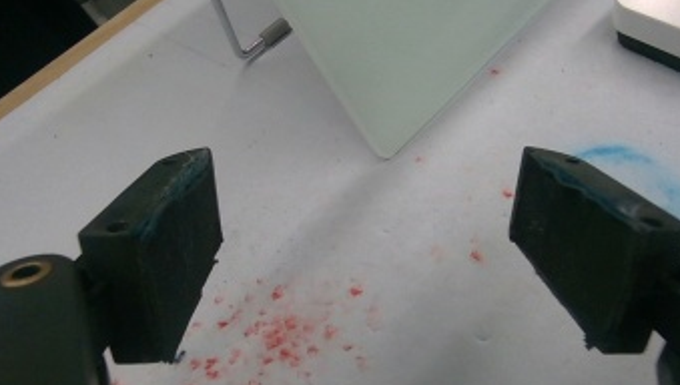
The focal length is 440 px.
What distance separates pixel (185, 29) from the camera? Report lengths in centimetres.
Approx. 33.8 centimetres
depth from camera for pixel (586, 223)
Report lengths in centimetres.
Approx. 8.4 centimetres
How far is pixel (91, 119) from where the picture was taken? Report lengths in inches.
Approx. 11.8 inches
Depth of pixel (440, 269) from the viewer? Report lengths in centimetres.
Approx. 15.6 centimetres
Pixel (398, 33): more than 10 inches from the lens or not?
No
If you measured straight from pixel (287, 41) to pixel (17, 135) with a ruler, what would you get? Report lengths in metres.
Approx. 0.215 metres
